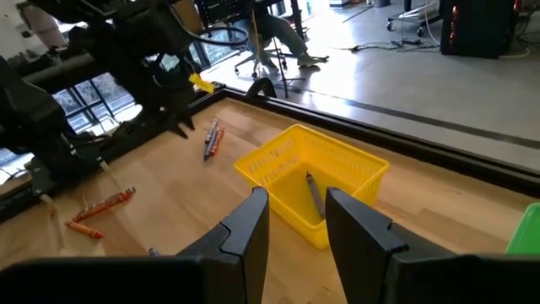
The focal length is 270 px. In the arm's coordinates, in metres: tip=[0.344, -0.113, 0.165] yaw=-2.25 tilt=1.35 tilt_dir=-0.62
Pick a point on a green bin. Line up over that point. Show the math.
Green bin: pixel (524, 245)
Going straight down, the gripper lands: below the picture
Error right in the picture ~ 0.138 m
Error up in the picture ~ 0.043 m
Picture right, in the arm's axes = (cos(yaw), sin(yaw)) = (cos(-2.25), sin(-2.25)) = (-0.628, -0.778)
Picture up, in the arm's axes = (-sin(yaw), cos(yaw)) = (0.778, -0.628)
Move = error right * picture right + error up * picture up = 0.138 * (-0.628, -0.778) + 0.043 * (0.778, -0.628) = (-0.053, -0.134) m
Goal = tip + move = (0.344, -0.113) + (-0.053, -0.134) = (0.291, -0.247) m
Length of the move = sqrt((-0.053)**2 + (-0.134)**2) = 0.144 m
Lined up to begin with (within 0.02 m)? 0.144 >= 0.02, so no
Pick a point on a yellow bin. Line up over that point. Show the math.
Yellow bin: pixel (302, 151)
Going straight down, the gripper lands: below the picture
Error right in the picture ~ -0.010 m
Error up in the picture ~ 0.249 m
Picture right, in the arm's axes = (cos(yaw), sin(yaw)) = (cos(-2.25), sin(-2.25)) = (-0.628, -0.778)
Picture up, in the arm's axes = (-sin(yaw), cos(yaw)) = (0.778, -0.628)
Move = error right * picture right + error up * picture up = -0.010 * (-0.628, -0.778) + 0.249 * (0.778, -0.628) = (0.200, -0.149) m
Goal = tip + move = (0.344, -0.113) + (0.200, -0.149) = (0.544, -0.262) m
Length of the move = sqrt(0.200**2 + (-0.149)**2) = 0.249 m
Lined up to begin with (within 0.02 m)? 0.249 >= 0.02, so no
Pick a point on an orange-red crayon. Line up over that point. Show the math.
Orange-red crayon: pixel (73, 226)
Going straight down, the gripper lands: below the picture
Error right in the picture ~ -0.367 m
Error up in the picture ~ 0.195 m
Picture right, in the arm's axes = (cos(yaw), sin(yaw)) = (cos(-2.25), sin(-2.25)) = (-0.628, -0.778)
Picture up, in the arm's axes = (-sin(yaw), cos(yaw)) = (0.778, -0.628)
Move = error right * picture right + error up * picture up = -0.367 * (-0.628, -0.778) + 0.195 * (0.778, -0.628) = (0.382, 0.163) m
Goal = tip + move = (0.344, -0.113) + (0.382, 0.163) = (0.726, 0.050) m
Length of the move = sqrt(0.382**2 + 0.163**2) = 0.415 m
Lined up to begin with (within 0.02 m)? 0.415 >= 0.02, so no
